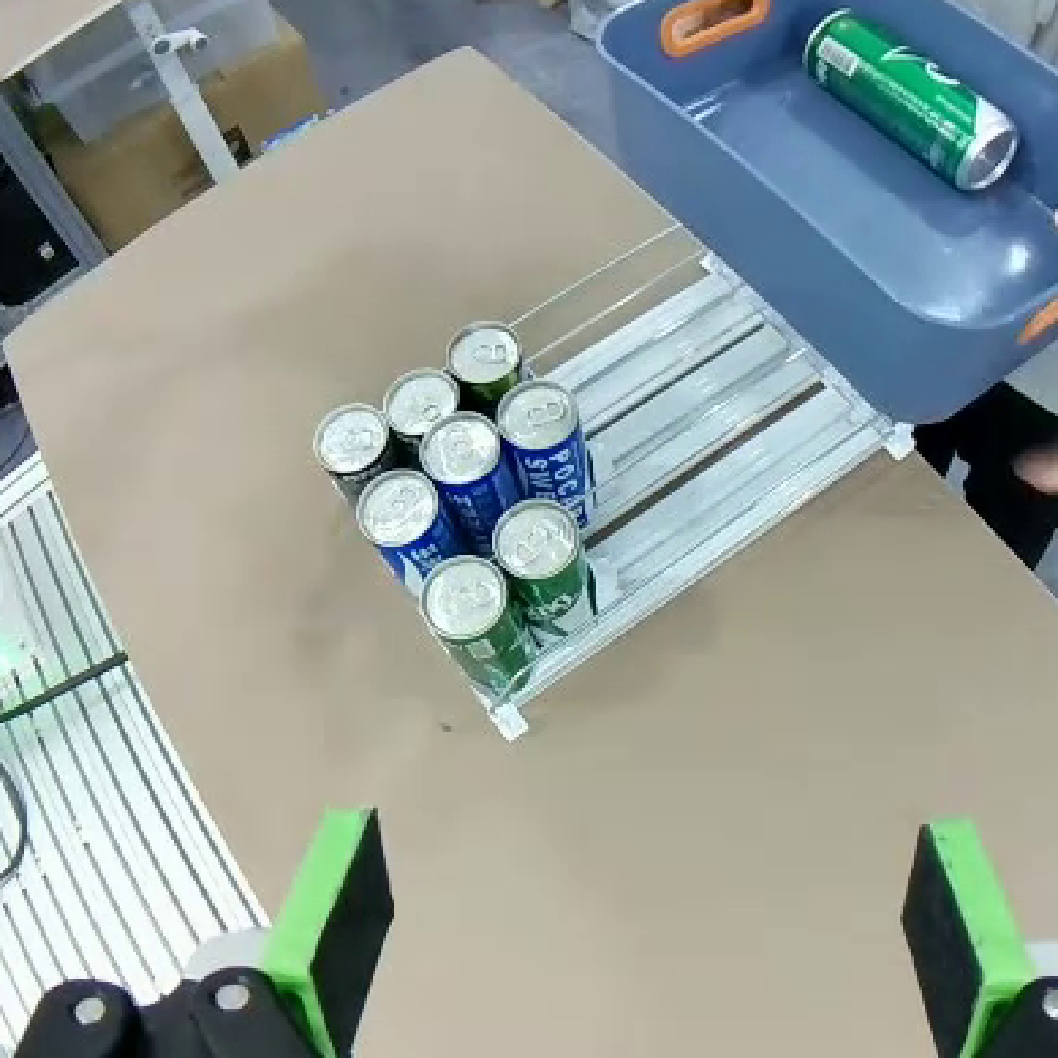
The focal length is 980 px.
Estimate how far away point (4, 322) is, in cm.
173.9
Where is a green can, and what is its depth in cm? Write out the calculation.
Location: (539, 553)
Opposite edges: (510, 584), (582, 553)
Size in the image = √((582 − 510)² + (584 − 553)²) = 78 px
True size ≈ 4.7 cm
Distance = focal length × true size / size in the image = 980 × 4.7 / 78 = 59.1 cm
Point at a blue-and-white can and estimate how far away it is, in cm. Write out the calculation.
Location: (539, 412)
Opposite edges: (517, 467), (585, 445)
Size in the image = √((585 − 517)² + (467 − 445)²) = 71 px
True size ≈ 4.5 cm
Distance = focal length × true size / size in the image = 980 × 4.5 / 71 = 62.1 cm
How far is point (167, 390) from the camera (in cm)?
81.0
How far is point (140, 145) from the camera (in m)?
1.724
